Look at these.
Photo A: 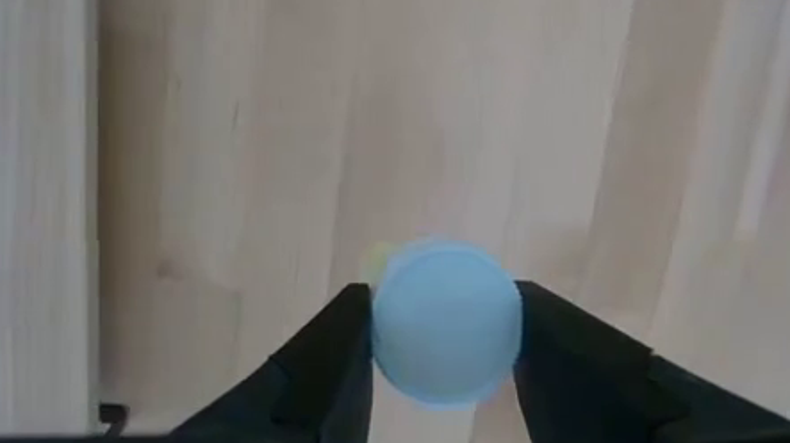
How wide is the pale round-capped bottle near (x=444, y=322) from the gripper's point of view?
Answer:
24 mm
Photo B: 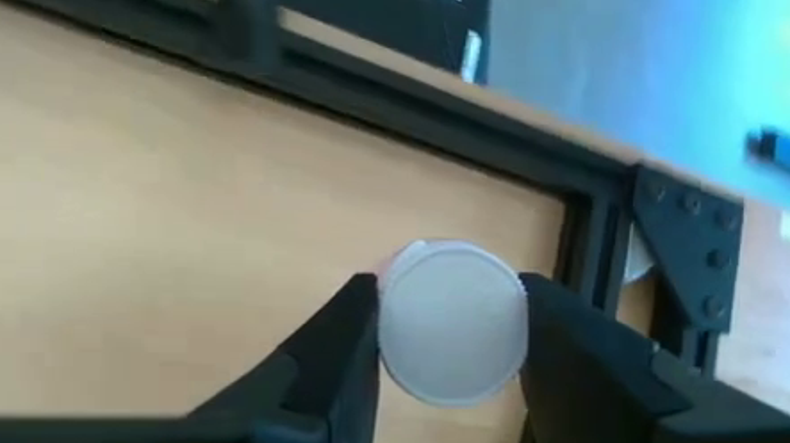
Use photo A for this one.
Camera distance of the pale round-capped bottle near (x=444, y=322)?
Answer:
90 mm
